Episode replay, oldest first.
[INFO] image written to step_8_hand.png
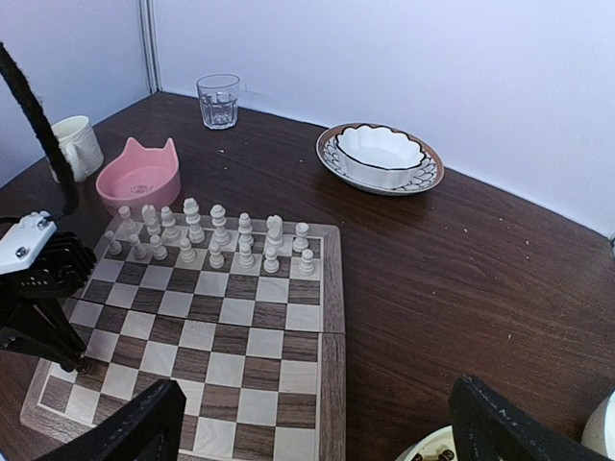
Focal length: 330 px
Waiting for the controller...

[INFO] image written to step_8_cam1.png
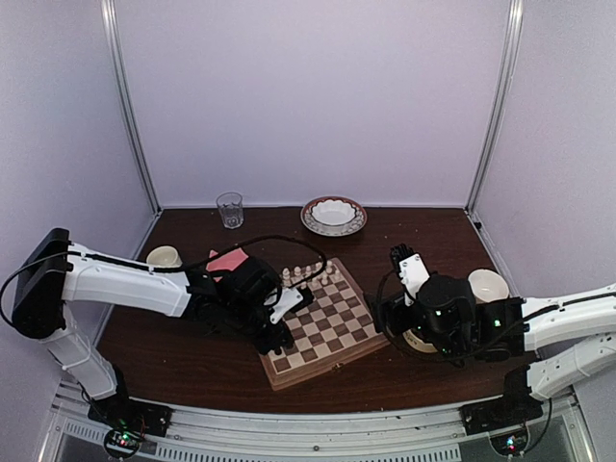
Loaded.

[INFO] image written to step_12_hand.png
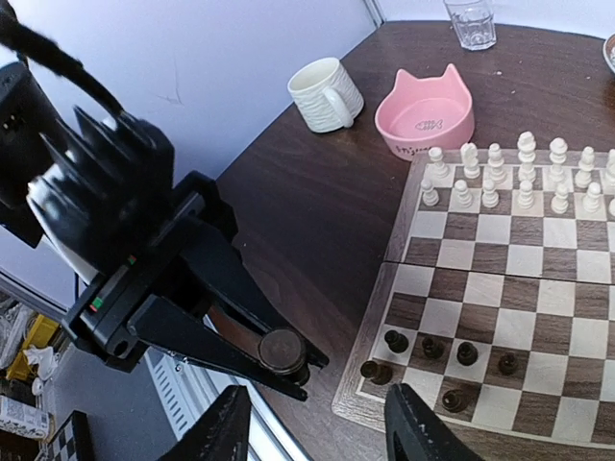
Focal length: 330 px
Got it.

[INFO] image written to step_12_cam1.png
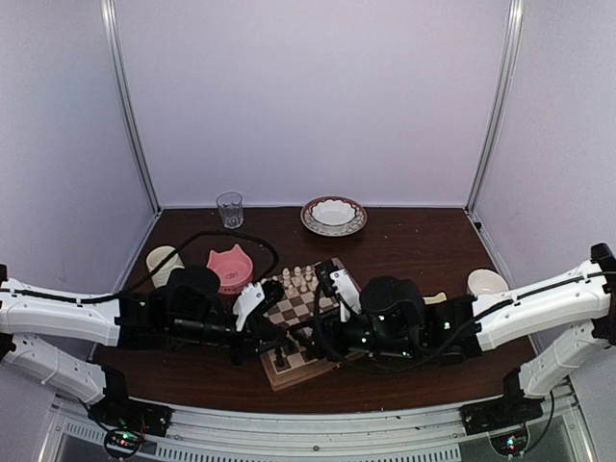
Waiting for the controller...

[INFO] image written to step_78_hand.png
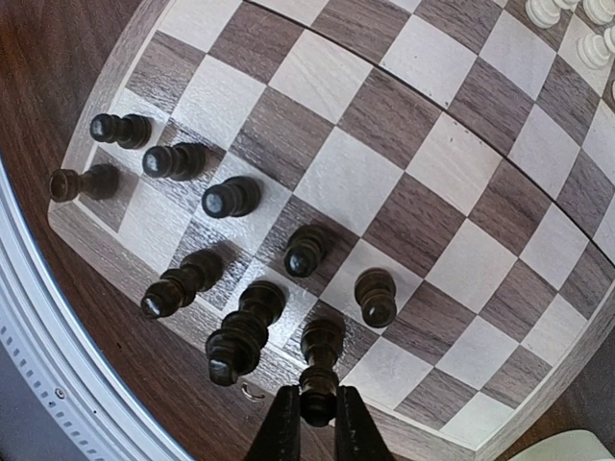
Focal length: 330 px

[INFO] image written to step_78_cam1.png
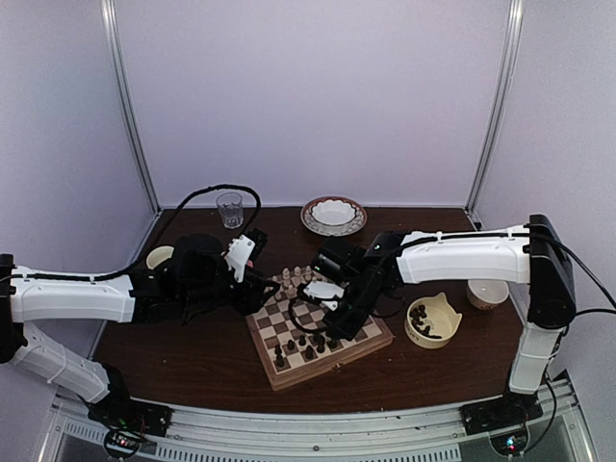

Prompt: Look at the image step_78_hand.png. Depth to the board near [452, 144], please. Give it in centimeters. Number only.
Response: 11.3

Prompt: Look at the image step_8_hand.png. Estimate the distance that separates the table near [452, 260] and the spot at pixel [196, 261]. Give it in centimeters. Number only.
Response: 30.8

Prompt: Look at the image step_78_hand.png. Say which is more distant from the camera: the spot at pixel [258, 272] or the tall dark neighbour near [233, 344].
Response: spot at pixel [258, 272]

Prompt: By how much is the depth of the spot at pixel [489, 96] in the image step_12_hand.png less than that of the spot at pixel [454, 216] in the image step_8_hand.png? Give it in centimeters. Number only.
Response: 8.2

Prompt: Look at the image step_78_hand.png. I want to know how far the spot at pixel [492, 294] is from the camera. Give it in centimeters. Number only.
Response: 12.0

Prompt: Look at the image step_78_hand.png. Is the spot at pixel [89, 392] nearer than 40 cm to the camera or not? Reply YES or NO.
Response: YES

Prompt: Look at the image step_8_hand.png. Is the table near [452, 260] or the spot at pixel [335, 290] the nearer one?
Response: spot at pixel [335, 290]

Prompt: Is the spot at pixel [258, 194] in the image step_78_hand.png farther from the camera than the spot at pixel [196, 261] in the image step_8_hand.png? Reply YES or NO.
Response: NO

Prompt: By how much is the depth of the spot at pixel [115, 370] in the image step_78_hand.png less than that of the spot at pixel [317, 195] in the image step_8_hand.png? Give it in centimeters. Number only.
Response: 28.8

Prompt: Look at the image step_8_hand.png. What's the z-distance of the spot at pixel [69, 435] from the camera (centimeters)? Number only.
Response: 17.8

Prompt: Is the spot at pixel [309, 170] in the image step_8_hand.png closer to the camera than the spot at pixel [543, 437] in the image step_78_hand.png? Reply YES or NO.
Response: NO

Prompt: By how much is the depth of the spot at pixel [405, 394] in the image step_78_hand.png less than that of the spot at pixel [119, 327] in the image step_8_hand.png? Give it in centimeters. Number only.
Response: 12.8

